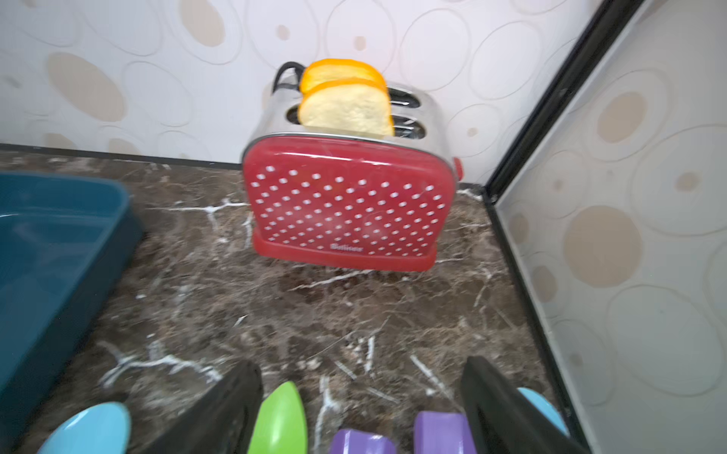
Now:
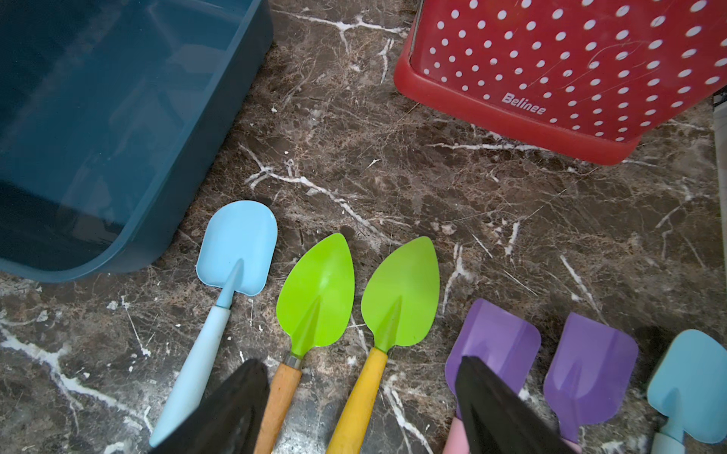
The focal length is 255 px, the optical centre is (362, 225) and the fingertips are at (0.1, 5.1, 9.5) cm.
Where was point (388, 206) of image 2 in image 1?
[255, 359]
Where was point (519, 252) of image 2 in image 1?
[377, 365]
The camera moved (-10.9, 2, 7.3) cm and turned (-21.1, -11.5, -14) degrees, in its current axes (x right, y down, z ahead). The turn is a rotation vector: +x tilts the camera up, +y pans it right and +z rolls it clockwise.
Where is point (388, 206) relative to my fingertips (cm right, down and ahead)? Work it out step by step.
In image 1: (255, 359)
Lens distortion: small
With the camera's turn undone = (255, 359) rotated by (21.1, 11.5, 14) degrees = (304, 232)
Disparity in x = 304 - 388 = -84 px
Pixels from centre = 304 - 362 = -58 px
Depth = (focal length · move right - pixels from centre · move ahead) / disparity = (255 · (-10.9) - (-58) · 7.3) / (-84) = (-2779.5 - (-423.4)) / (-84) = -2356.1 / (-84) = 28.0 cm
Right of the camera = (x - centre x) · depth / focal length = (388 - 362) · 28.0 / 255 = 2.9 cm
Down from the camera = (y - centre y) · depth / focal length = (206 - 225) · 28.0 / 255 = -2.1 cm
From the fingertips = (right, down, depth) - fingertips = (2.9, -2.1, 28.0) - (0.1, 5.1, 9.5) = (2.8, -7.2, 18.5) cm
Between the fingers? no
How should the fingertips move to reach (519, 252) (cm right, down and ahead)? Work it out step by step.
In image 1: (377, 365)
Lens distortion: small
With the camera's turn undone = (377, 365) rotated by (21.1, 11.5, 14) degrees = (404, 267)
Disparity in x = 404 - 519 = -115 px
Pixels from centre = 404 - 362 = 42 px
Depth = (focal length · move right - pixels from centre · move ahead) / disparity = (255 · (-10.9) - 42 · 7.3) / (-115) = (-2779.5 - 306.6) / (-115) = -3086.1 / (-115) = 26.8 cm
Right of the camera ≈ 16.5 cm
Down from the camera ≈ 2.7 cm
From the fingertips = (right, down, depth) - fingertips = (16.5, 2.7, 26.8) - (0.1, 5.1, 9.5) = (16.4, -2.4, 17.3) cm
Between the fingers? no
